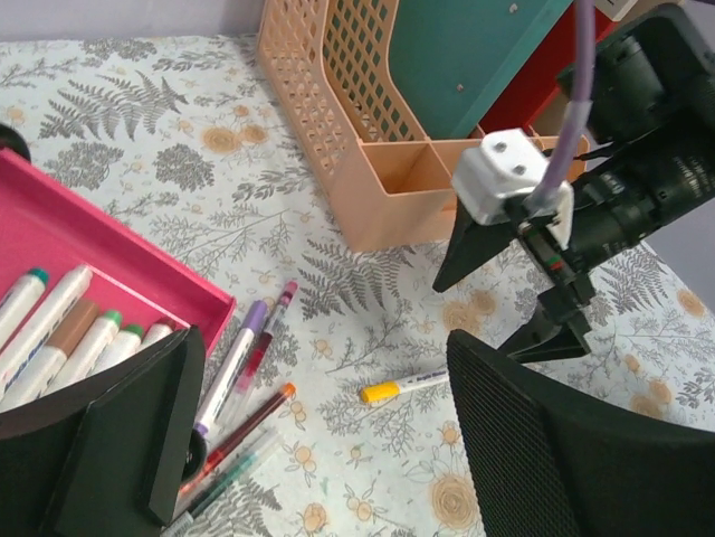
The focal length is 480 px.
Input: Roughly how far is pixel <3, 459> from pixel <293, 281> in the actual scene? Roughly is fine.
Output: 38 centimeters
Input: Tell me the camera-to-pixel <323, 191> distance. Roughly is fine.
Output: 52 centimeters
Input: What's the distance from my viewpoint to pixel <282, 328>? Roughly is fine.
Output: 41 centimeters
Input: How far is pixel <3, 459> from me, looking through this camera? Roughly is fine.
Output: 5 centimeters
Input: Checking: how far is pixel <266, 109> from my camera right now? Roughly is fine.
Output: 56 centimeters
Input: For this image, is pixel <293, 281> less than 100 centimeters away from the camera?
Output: yep
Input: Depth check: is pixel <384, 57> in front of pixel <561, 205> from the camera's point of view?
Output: nope
